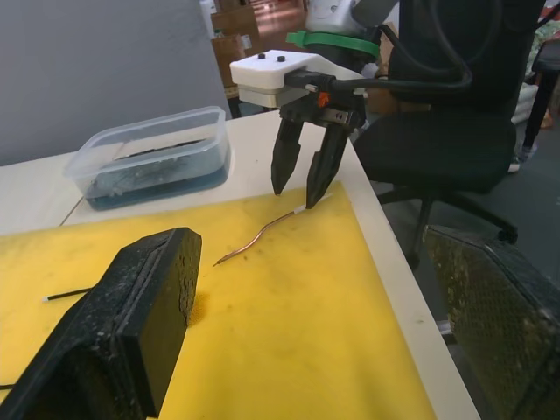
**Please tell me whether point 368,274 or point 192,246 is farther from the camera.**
Point 368,274.

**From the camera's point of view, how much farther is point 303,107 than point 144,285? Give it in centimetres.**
Roughly 21.1 centimetres.

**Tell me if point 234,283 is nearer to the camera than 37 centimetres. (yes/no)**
Yes.

